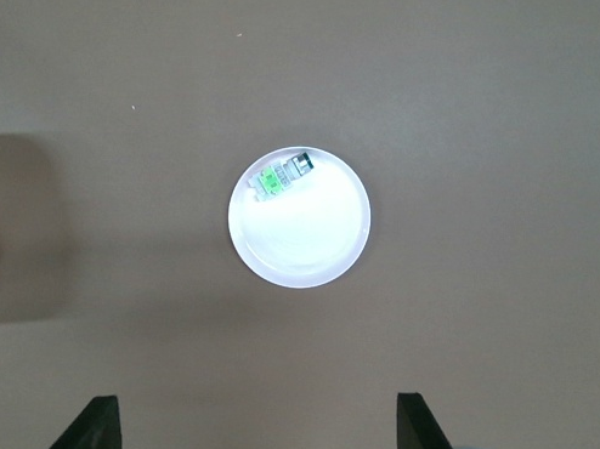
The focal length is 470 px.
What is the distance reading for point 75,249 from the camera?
0.633 meters

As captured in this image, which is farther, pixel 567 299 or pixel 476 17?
pixel 567 299

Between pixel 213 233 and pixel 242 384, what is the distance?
216 mm

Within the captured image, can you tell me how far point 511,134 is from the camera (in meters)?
0.617

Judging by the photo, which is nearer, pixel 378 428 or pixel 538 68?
pixel 538 68

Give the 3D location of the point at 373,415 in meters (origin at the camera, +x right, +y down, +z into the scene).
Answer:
(0.104, 0.270, 0.658)

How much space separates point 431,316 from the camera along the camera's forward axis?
2.109 feet

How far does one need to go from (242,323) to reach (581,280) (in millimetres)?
464

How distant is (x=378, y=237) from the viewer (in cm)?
63.2

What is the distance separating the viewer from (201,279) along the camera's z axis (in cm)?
63.8

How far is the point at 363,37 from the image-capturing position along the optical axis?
604 millimetres

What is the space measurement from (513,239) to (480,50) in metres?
0.250

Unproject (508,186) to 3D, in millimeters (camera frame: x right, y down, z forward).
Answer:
(274, -50, 624)

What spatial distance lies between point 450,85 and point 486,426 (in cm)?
47.3

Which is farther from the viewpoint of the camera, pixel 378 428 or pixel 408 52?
pixel 378 428

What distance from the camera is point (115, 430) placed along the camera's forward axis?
145mm

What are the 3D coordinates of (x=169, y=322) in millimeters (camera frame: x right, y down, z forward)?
(-181, 136, 644)

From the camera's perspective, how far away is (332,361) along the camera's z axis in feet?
2.133

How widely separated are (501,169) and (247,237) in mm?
346

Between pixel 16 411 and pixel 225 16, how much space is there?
62.4 cm

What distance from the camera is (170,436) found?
66.2 cm
